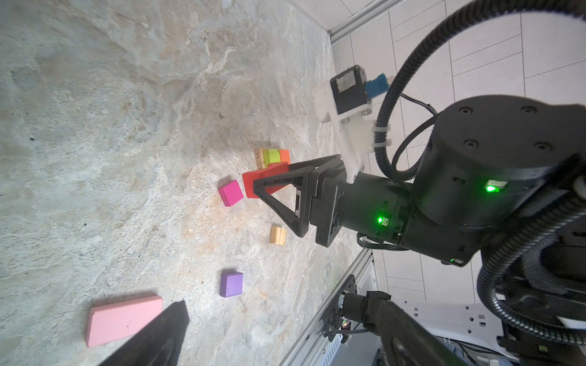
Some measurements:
Which should be considered closer to the gripper's fingertips, the pink block located at (117,321) or the lime green block located at (271,154)?
1) the lime green block 2) the pink block
2) the pink block
If the small tan cube located at (277,231) were picked up and set down at the pink block located at (117,321), which way would it have moved across the image: left or right?
1) right 2) left
2) left
Is the pink block located at (117,321) supposed to come closer to the camera or go farther from the camera to get to the small tan cube located at (277,231)?
1) closer 2) farther
2) farther
To land on the pink block located at (117,321), should the small tan cube located at (277,231) move up or down on screen?
1) up 2) down
2) down
